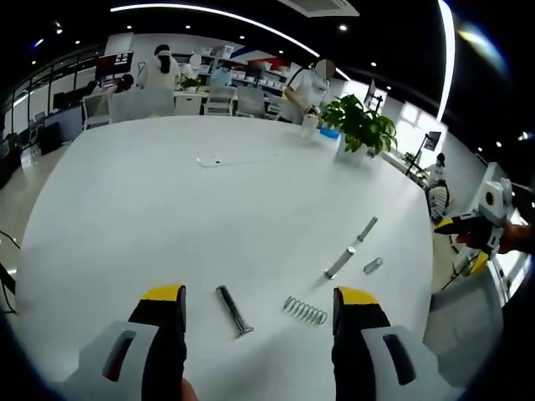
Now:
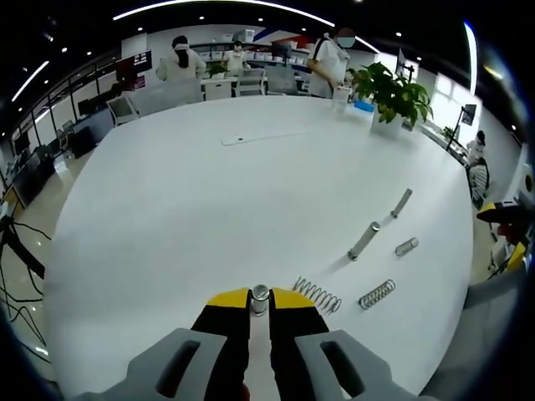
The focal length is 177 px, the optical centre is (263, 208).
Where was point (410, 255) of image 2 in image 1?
[376, 272]
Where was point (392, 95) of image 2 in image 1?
[360, 126]
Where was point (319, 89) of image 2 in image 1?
[289, 114]
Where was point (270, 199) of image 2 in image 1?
[251, 225]
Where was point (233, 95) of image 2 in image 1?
[202, 111]
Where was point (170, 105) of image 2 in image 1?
[143, 114]
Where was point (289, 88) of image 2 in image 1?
[257, 110]
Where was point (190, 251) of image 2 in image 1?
[180, 275]
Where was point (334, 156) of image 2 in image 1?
[305, 184]
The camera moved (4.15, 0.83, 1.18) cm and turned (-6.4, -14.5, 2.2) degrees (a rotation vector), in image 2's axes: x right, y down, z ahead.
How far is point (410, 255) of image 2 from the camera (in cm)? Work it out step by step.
In image 1: (376, 272)
Lens distortion: too large to triangulate
Depth ≈ 19.0 cm
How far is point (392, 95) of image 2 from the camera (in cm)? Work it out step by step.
In image 1: (360, 126)
Lens distortion: too large to triangulate
Depth ≈ 43.9 cm
